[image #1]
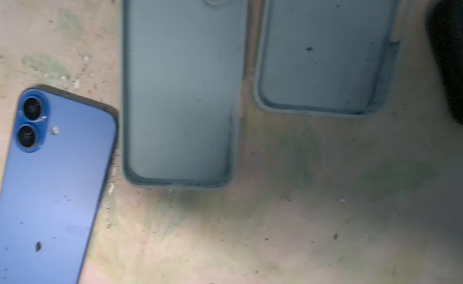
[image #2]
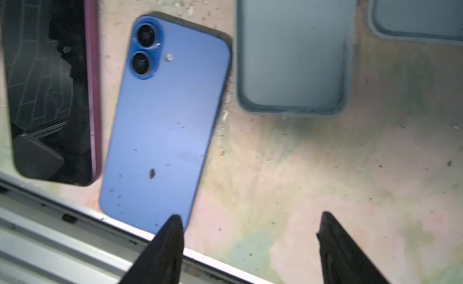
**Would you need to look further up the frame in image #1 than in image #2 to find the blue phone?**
No.

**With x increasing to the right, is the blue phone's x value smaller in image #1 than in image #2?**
Yes.

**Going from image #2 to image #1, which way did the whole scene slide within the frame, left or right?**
Left.

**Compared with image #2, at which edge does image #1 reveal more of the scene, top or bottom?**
Top.

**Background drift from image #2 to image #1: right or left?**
Left.

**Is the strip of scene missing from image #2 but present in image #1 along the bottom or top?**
Top.

